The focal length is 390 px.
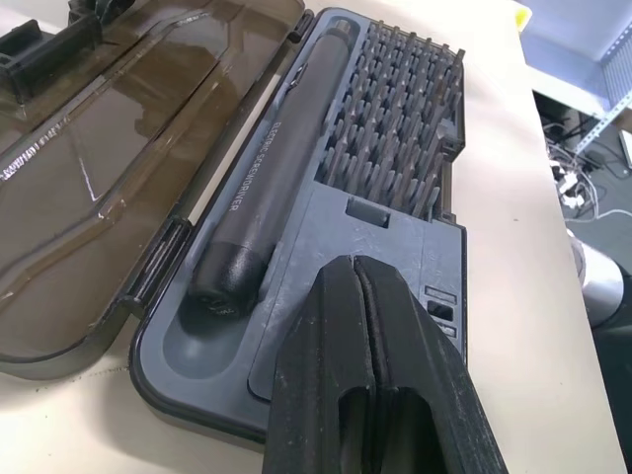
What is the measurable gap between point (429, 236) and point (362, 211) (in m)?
0.022

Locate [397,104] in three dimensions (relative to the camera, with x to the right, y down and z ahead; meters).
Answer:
(0.032, -0.054, 0.155)

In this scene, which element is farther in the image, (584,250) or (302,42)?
(584,250)

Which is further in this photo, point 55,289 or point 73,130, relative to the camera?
point 73,130

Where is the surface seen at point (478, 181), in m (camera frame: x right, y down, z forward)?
(0.068, -0.024, 0.163)

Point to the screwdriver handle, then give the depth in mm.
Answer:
(267, 188), 110 mm

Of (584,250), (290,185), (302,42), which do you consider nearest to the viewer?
(290,185)

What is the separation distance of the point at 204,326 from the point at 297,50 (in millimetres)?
133

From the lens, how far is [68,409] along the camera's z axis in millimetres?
82

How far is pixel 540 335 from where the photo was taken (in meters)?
0.124

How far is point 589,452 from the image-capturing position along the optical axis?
106 mm

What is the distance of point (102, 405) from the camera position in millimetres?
83

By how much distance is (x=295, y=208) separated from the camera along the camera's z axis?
11.3cm

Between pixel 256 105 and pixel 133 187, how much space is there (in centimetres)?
6.2

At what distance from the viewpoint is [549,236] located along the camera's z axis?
0.155 m

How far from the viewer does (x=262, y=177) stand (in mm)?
112

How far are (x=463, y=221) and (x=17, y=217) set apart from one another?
141 millimetres

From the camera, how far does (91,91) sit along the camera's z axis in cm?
13.2
